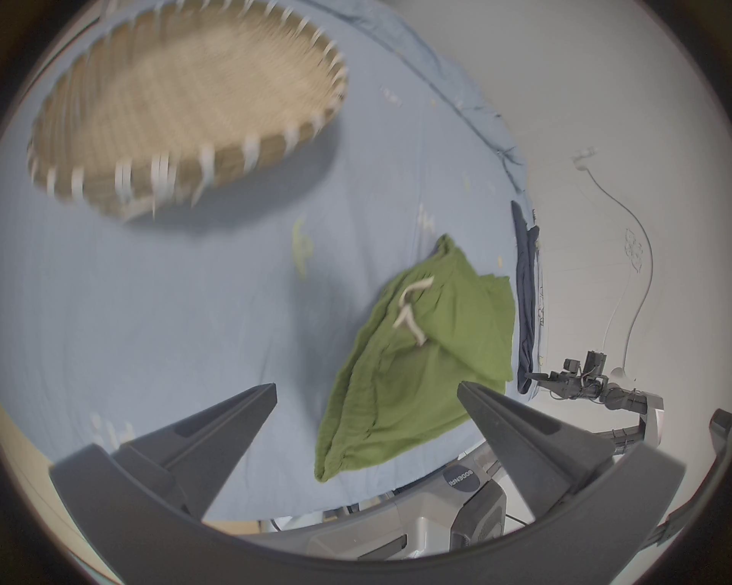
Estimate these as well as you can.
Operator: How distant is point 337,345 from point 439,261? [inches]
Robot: Approx. 6.4 inches.
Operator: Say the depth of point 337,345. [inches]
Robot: Approx. 7.2 inches.
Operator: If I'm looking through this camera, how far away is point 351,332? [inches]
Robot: Approx. 7.5 inches.
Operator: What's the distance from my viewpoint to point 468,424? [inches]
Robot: Approx. 12.6 inches.
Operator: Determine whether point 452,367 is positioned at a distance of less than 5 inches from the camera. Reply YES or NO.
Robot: NO.
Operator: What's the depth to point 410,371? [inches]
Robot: Approx. 7.5 inches.
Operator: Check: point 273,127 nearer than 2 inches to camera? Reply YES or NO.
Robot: NO.
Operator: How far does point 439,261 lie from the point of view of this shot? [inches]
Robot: Approx. 9.6 inches.
